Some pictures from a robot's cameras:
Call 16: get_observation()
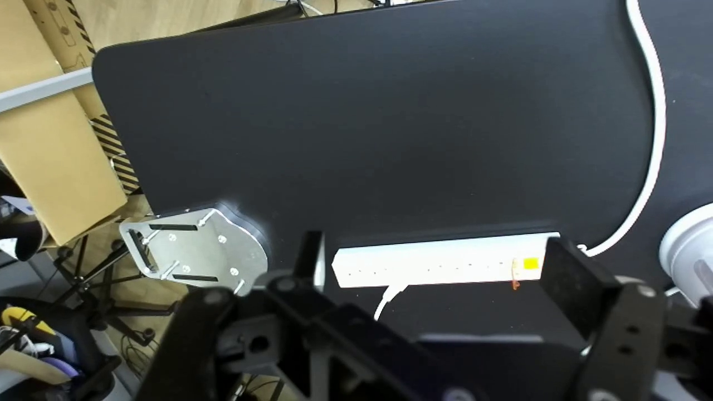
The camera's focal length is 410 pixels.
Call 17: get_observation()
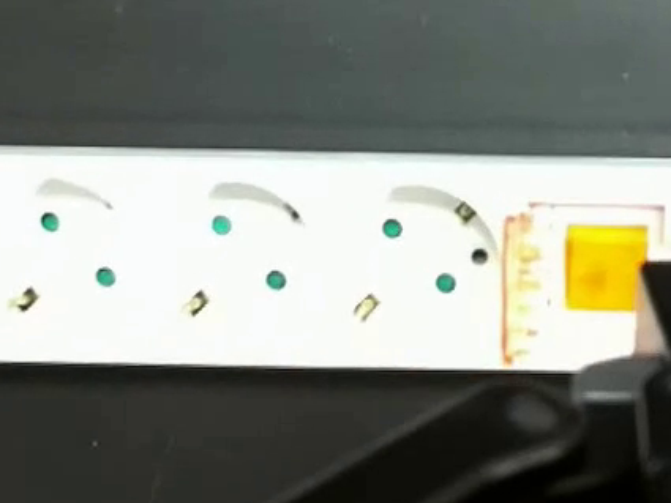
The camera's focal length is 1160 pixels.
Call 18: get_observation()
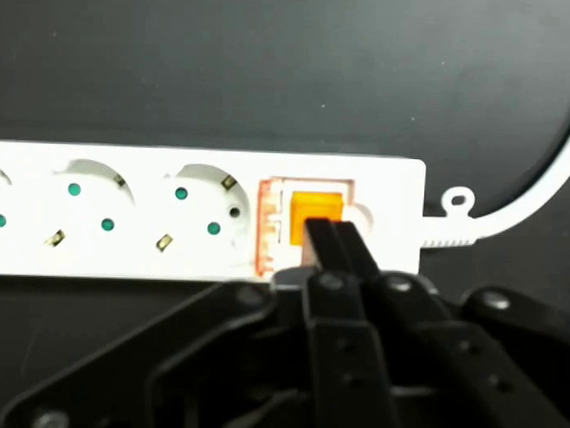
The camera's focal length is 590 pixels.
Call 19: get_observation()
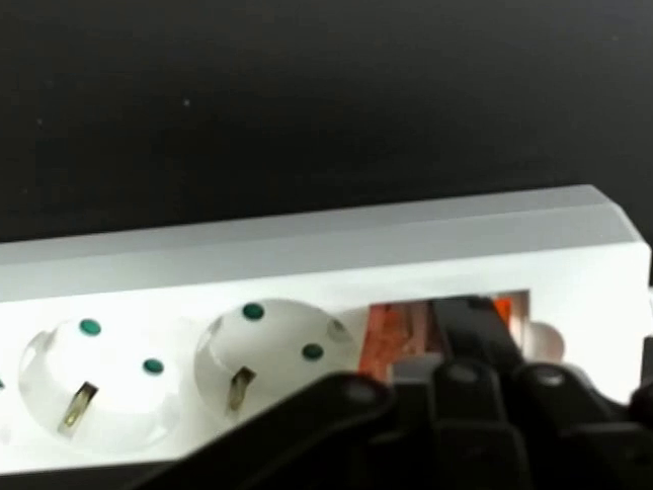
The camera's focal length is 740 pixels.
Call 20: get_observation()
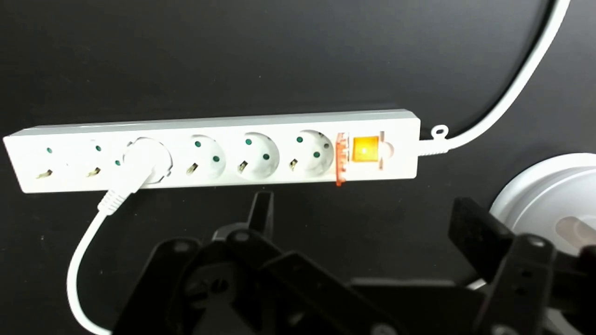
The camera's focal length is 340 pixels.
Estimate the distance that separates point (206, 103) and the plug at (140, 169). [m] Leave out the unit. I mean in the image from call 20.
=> 0.077
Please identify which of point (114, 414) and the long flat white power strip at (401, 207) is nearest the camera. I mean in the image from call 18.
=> point (114, 414)
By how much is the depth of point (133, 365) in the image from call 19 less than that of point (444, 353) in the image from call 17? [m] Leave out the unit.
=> 0.085
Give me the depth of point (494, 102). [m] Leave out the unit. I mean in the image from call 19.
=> 0.186
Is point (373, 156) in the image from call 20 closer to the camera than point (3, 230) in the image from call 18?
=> nope
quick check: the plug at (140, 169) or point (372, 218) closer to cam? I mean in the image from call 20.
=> plug at (140, 169)
